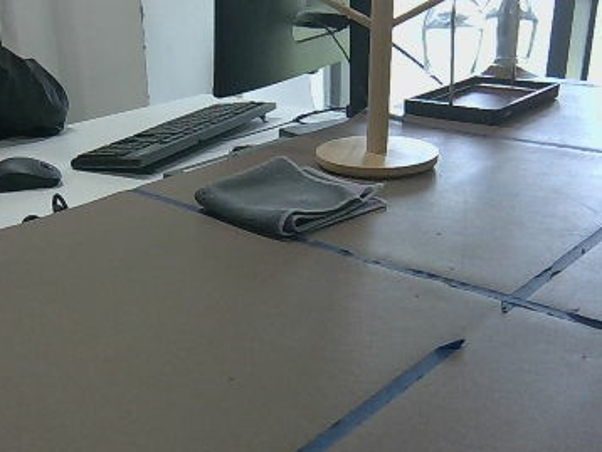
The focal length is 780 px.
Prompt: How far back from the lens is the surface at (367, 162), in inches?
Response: 31.4 in

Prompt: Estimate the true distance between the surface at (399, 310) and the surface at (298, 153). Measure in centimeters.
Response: 39.3 cm

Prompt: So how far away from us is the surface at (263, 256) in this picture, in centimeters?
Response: 60.9 cm

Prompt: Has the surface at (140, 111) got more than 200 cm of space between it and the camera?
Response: no

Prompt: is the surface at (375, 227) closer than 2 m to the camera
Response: yes

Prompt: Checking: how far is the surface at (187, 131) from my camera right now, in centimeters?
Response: 128.5 cm

